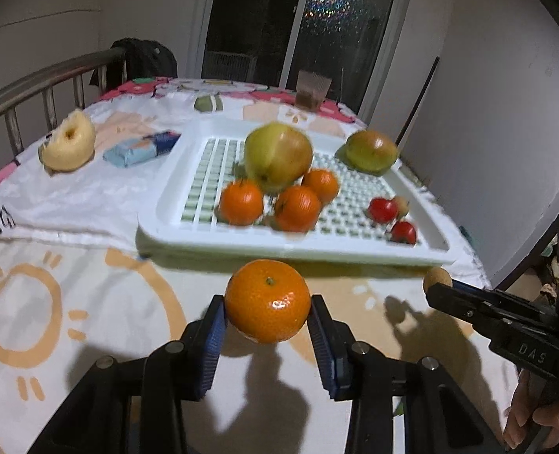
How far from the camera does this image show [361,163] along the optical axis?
0.331 m

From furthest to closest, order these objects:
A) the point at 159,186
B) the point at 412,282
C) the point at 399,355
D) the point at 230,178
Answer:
the point at 230,178, the point at 412,282, the point at 159,186, the point at 399,355

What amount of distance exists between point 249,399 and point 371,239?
0.180m

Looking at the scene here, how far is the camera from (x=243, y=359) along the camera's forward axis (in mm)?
134

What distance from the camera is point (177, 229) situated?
0.149m

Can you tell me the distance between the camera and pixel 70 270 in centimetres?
13.7

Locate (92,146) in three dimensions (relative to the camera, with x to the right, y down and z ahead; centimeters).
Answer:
(-24.3, -11.1, 23.3)

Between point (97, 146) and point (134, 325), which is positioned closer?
point (134, 325)

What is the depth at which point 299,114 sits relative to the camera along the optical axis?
1.561 ft

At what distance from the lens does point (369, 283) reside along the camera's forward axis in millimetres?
200

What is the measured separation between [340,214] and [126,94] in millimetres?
642

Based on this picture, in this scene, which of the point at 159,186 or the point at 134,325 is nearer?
the point at 134,325

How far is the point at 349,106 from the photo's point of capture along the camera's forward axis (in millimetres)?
1916

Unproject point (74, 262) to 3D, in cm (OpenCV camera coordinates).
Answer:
(-16.8, 2.7, 14.4)

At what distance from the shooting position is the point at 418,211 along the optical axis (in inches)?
10.91

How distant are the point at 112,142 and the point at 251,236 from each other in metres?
0.291

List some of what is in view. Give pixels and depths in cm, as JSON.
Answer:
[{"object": "table", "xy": [74, 322], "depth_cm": 11.1}, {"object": "tangerine", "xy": [268, 307], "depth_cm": 9.5}]

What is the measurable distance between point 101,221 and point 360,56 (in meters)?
2.191
